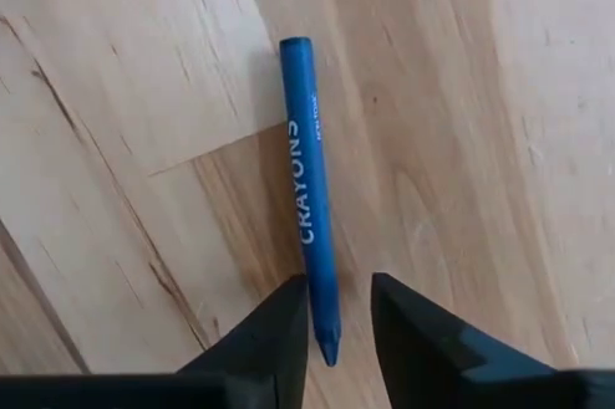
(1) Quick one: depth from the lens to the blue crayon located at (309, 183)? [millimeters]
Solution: about 99 mm
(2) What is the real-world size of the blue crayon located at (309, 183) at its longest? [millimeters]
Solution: about 85 mm
